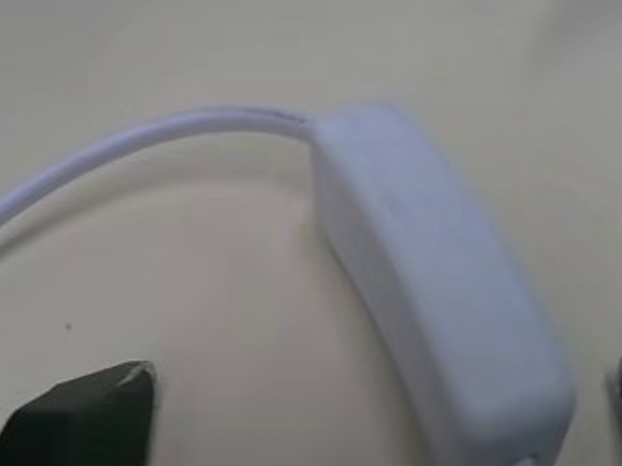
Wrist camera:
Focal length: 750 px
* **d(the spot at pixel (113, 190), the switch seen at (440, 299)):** 7 cm
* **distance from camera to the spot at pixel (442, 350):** 9 cm
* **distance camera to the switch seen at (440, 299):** 9 cm
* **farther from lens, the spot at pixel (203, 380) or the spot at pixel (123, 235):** the spot at pixel (123, 235)
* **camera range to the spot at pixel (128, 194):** 14 cm
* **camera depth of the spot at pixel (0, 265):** 13 cm
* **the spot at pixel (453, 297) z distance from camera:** 9 cm
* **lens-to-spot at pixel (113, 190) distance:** 14 cm
